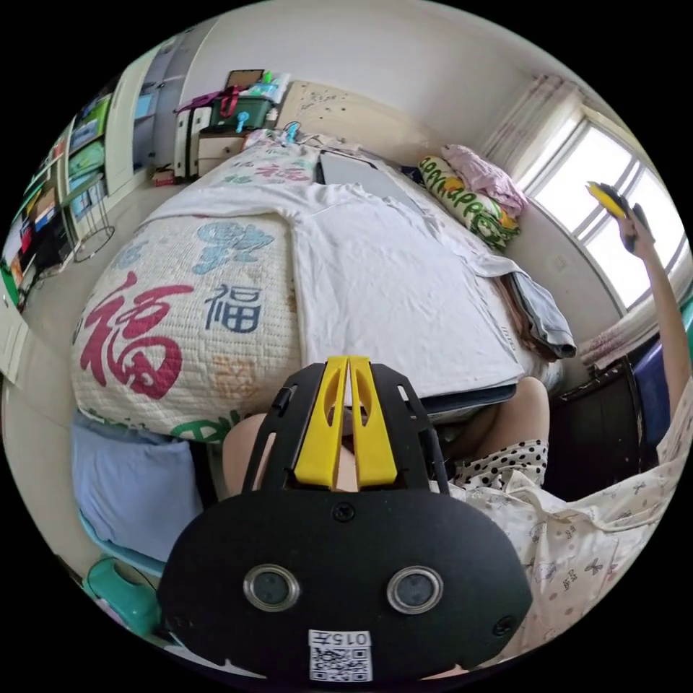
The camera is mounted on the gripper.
Prompt: The spot at (476, 254) from the spot at (478, 214), distance in metres? Reply in plain English.
Response: I get 0.858 m.

Prompt: Looking at this photo, is the spot at (431, 296) farther from the camera than the spot at (218, 358)? Yes or no?
Response: yes

Prompt: Between the spot at (490, 289) and the spot at (218, 358), how far is it in metres? Reply in plain English.
Response: 1.349 m

